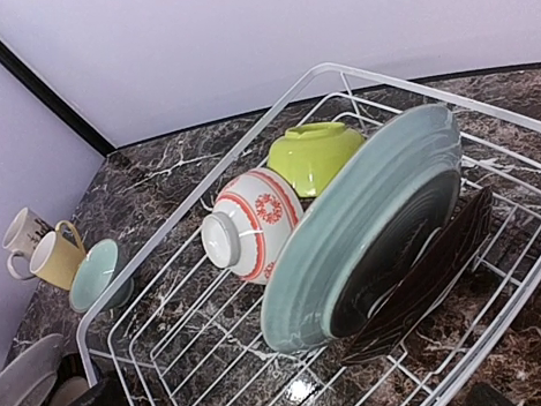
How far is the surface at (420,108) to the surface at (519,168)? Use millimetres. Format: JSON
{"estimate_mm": 214}
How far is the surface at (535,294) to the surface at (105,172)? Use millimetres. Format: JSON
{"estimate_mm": 892}
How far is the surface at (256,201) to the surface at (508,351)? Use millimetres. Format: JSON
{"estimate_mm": 241}
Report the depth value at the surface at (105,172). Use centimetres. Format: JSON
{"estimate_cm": 89.6}
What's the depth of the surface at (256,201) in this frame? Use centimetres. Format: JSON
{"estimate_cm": 33.0}
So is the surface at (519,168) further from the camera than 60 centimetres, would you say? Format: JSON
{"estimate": false}
